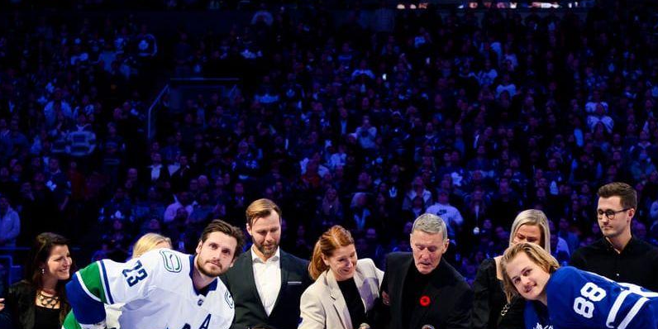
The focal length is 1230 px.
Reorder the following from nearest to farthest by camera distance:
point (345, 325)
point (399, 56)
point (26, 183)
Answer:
point (345, 325) → point (26, 183) → point (399, 56)

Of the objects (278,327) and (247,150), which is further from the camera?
(247,150)

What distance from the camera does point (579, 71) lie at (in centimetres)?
1999

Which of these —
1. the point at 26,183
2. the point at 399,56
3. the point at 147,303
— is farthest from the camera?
the point at 399,56

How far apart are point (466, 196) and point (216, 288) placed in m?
10.0

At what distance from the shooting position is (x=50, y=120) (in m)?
19.7

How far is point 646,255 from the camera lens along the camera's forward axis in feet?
22.8

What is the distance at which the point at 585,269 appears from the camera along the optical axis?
709 centimetres

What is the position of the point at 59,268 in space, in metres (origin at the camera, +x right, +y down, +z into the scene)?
(-1.58, 0.61, 7.25)

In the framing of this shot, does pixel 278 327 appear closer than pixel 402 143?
Yes

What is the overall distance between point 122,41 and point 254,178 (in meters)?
6.39

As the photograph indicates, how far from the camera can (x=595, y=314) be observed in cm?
542

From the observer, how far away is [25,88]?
21.0 metres

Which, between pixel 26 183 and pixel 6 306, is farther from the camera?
pixel 26 183

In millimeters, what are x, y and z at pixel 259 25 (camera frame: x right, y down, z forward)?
(-1254, -2507, 22312)

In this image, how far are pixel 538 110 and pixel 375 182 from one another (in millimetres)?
3568

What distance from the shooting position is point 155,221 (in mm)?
15209

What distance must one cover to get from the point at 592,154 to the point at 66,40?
408 inches

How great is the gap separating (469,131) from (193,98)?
5096mm

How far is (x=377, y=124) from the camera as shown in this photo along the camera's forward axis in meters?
18.5

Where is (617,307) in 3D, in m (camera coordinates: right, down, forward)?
(1.28, 0.63, 5.42)

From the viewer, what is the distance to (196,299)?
593 centimetres

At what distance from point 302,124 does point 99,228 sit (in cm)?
375
